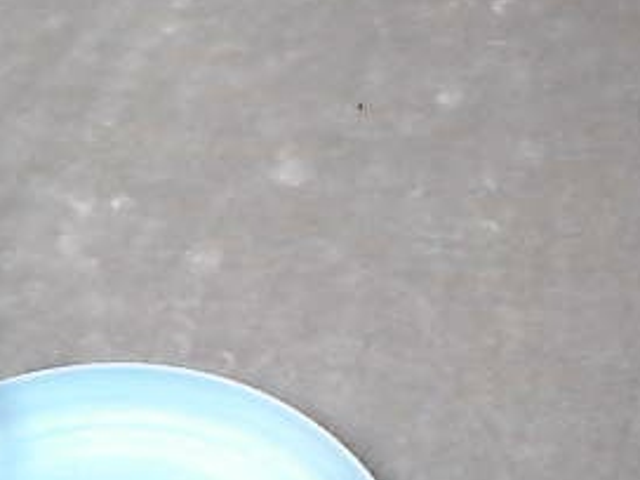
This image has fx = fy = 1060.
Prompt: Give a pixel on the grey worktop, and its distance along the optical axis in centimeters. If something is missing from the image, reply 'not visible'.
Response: x=511, y=156, 47 cm

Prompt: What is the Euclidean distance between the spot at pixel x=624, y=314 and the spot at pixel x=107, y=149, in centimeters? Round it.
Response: 23

